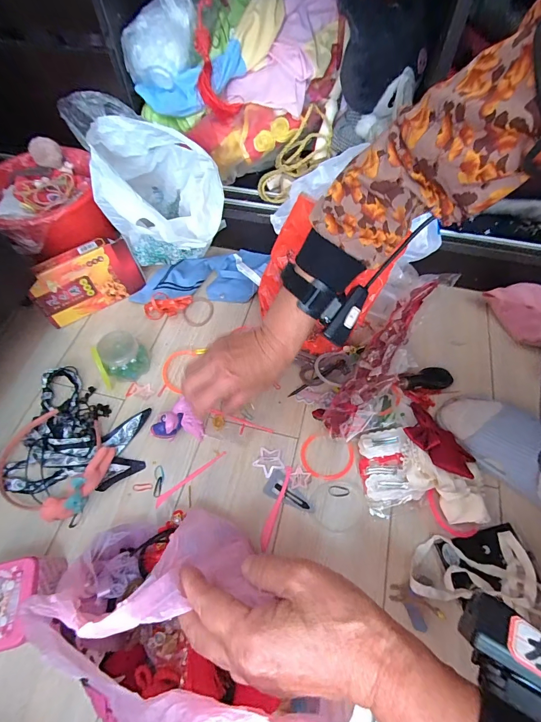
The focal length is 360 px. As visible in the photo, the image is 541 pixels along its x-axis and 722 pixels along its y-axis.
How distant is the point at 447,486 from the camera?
393 mm

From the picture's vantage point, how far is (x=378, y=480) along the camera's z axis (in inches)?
17.53

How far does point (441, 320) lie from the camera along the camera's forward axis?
1.932ft

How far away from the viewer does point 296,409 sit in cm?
51.2

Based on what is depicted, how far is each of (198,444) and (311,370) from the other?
0.194 metres

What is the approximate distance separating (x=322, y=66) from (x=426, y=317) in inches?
17.53

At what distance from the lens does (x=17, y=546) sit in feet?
1.402

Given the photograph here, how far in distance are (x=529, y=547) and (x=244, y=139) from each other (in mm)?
675

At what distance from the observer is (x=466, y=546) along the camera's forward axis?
1.379ft

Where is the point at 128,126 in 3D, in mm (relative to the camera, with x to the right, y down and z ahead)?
(-180, -296, 452)

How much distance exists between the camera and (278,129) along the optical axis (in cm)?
57.8

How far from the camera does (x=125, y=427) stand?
1.608 feet

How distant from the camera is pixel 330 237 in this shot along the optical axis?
34.1cm

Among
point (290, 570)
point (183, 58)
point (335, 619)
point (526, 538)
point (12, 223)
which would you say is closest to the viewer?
point (335, 619)

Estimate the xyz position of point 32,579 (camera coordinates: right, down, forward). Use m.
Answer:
(-0.236, 0.216, 0.354)

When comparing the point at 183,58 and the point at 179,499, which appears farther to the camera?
the point at 183,58

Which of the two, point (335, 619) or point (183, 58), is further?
point (183, 58)

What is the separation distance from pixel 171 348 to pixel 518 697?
0.515m

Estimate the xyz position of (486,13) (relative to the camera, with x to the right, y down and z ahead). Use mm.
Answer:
(279, -448, 460)

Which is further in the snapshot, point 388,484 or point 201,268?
point 201,268

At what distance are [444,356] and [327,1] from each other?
60.7cm

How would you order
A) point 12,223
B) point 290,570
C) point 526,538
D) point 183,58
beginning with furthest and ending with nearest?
point 183,58
point 12,223
point 526,538
point 290,570

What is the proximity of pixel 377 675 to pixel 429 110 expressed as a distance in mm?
370
